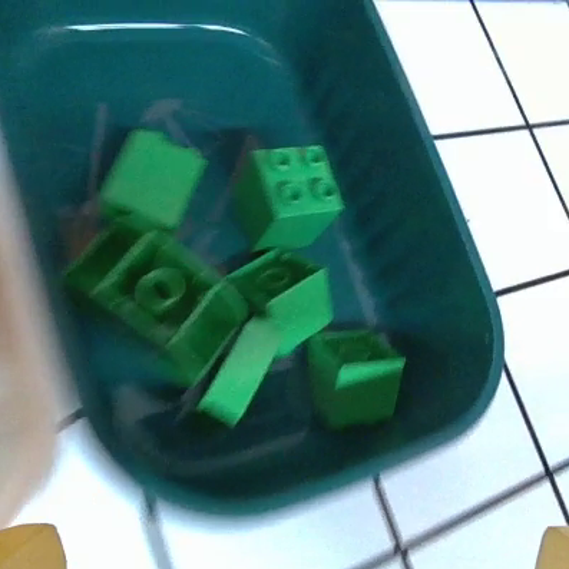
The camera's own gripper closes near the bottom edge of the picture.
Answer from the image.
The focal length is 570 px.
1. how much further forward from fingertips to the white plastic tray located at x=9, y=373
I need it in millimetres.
Looks like 114 millimetres.
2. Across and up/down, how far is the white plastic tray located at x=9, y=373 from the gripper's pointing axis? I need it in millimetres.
It's 107 millimetres left and 29 millimetres down.
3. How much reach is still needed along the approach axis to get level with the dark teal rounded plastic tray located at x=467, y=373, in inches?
5.1 inches or so.
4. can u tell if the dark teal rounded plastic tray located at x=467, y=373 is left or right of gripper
Easy: right.
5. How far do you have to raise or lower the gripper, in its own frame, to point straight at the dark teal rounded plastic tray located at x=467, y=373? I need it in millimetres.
You'd move 37 millimetres down.
